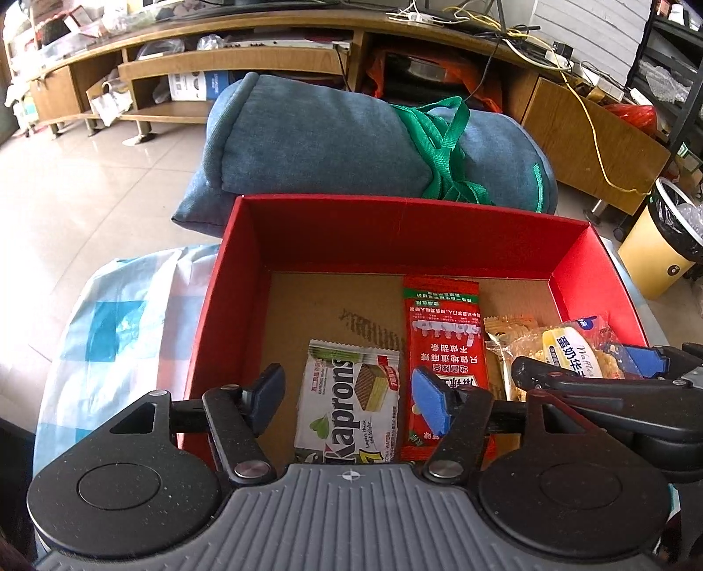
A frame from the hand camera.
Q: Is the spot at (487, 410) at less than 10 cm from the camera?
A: yes
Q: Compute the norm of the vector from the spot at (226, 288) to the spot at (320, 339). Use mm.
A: Looks like 76 mm.
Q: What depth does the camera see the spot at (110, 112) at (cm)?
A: Estimated at 73.9 cm.
